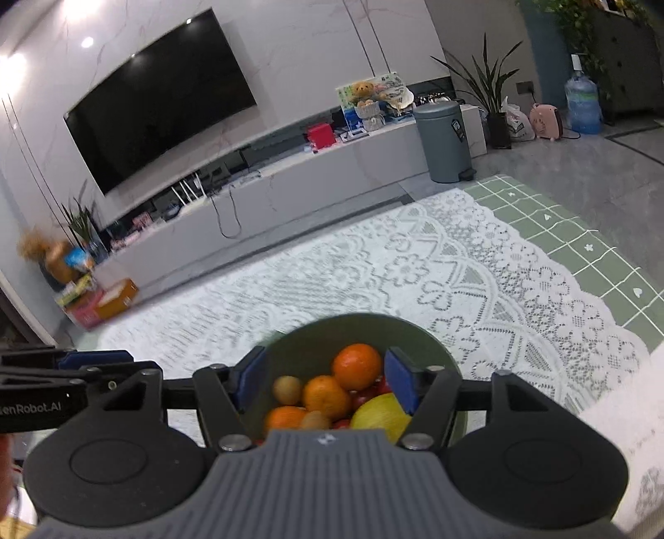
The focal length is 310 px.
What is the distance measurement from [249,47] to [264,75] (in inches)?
8.24

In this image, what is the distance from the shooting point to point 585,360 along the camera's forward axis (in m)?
0.212

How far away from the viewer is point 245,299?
51.4 centimetres

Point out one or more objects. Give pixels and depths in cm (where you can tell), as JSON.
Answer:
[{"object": "white lace cloth", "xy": [435, 269]}, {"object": "green bowl", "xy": [398, 331], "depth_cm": 25.0}]

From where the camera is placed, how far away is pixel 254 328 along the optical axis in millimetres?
442

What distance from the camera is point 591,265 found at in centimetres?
28.4

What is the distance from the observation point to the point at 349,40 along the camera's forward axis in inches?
55.68

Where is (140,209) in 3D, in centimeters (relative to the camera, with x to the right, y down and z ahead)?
(-135.6, -50.5, 192.3)

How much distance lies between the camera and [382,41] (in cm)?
142.5

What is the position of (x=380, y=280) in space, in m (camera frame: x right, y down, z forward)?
(0.073, 0.002, 0.423)

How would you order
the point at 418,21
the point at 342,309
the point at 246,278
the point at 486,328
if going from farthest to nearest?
the point at 418,21 → the point at 246,278 → the point at 342,309 → the point at 486,328

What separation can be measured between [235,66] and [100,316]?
186.8 centimetres

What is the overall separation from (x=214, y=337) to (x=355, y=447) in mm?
452

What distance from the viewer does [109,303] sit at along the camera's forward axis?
174.1 cm

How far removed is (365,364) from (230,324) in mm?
285

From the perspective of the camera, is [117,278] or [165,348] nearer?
[165,348]

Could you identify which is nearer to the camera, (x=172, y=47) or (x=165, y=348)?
(x=165, y=348)

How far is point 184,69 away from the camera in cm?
132.6
